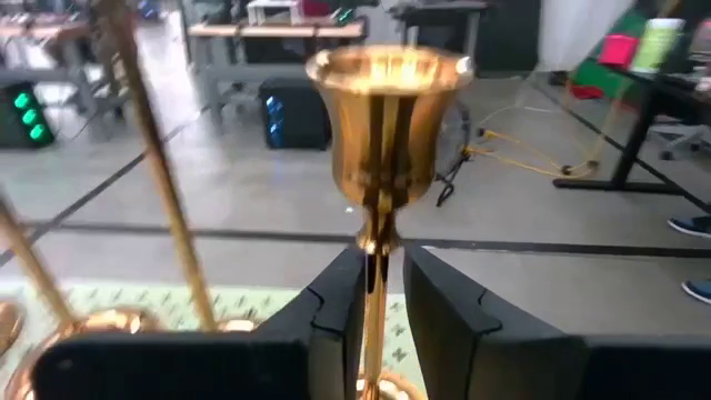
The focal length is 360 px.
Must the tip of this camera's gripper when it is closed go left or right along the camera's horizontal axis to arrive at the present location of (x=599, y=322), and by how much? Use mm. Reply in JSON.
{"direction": "right", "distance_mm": 970}

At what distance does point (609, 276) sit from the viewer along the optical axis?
1658mm

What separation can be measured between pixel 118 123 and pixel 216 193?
1704mm

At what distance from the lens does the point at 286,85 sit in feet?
8.530

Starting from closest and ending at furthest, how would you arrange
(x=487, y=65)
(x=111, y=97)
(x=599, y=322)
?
1. (x=599, y=322)
2. (x=111, y=97)
3. (x=487, y=65)

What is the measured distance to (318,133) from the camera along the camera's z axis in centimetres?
275.1

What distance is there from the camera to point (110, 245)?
179.4 cm

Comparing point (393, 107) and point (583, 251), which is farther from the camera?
point (583, 251)

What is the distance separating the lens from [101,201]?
2133 millimetres

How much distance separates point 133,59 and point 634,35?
227.6 centimetres

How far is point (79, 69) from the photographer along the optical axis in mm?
2643

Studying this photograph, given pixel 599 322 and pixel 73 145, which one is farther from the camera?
pixel 73 145

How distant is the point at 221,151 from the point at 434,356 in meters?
2.882

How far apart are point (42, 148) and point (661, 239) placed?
4.173 meters

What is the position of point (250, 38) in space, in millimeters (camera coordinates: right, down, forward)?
(-796, -1227, 2773)

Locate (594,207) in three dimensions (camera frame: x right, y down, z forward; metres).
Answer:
(1.452, 0.058, 2.159)

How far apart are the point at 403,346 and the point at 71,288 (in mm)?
217

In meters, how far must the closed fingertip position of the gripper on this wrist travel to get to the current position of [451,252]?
1.769

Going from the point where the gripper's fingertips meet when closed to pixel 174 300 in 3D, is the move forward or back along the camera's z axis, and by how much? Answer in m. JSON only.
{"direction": "forward", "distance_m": 0.115}

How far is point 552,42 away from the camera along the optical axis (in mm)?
4869

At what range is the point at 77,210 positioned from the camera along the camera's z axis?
2049mm

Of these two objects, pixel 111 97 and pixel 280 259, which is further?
pixel 111 97

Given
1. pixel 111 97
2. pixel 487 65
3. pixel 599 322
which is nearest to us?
pixel 599 322

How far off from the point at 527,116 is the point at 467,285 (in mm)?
3964

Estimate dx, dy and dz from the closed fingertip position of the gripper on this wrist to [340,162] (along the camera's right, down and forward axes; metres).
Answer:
(-0.014, -0.027, -0.020)

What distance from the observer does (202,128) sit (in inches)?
123.20

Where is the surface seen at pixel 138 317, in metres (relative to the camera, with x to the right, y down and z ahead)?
(-0.122, 0.068, 0.203)
